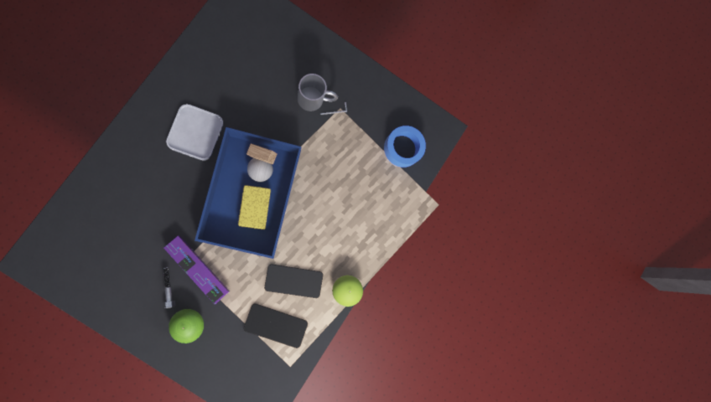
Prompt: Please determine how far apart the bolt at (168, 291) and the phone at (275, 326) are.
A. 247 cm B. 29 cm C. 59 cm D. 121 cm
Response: B

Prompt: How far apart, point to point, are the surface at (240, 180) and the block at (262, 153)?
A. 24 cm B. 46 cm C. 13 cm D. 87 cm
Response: C

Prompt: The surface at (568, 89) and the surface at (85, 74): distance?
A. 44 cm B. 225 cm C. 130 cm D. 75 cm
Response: B

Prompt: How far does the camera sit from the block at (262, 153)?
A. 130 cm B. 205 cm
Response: A

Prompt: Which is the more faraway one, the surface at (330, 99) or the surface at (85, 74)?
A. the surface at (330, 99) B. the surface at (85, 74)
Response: B

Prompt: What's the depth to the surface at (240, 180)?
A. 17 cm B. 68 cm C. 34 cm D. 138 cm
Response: D

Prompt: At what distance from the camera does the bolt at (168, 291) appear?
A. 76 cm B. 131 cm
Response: B

